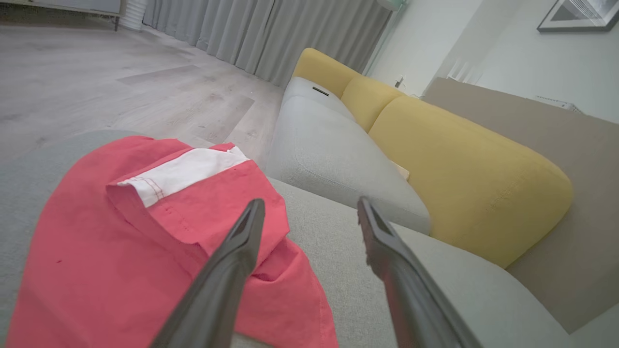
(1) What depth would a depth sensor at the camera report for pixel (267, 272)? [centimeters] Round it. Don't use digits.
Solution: Twenty-four centimetres
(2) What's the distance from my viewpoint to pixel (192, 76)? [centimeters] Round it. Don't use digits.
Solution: Two hundred seven centimetres
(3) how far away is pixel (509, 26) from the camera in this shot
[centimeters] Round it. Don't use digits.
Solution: One hundred sixty centimetres
